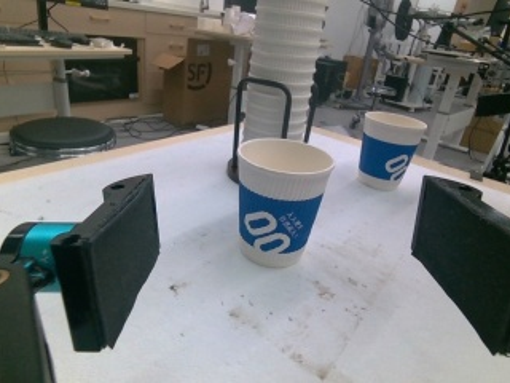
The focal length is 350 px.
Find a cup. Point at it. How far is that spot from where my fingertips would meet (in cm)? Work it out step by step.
Where the fingertips would meet: pixel (284, 213), depth ≈ 11.4 cm
Cup: pixel (298, 165), depth ≈ 30.2 cm
Forward = object depth - fingertip depth = 30.2 - 11.4 = 18.8 cm
Right of the fingertips ≈ 2.8 cm
Down from the fingertips ≈ -3.0 cm
Straight-line distance = √(forward² + right² + down²) = √(18.8² + 2.8² + (-3.0)²) = 19.2 cm
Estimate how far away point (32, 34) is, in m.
1.486
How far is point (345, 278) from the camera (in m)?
0.291
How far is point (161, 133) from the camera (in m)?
2.628
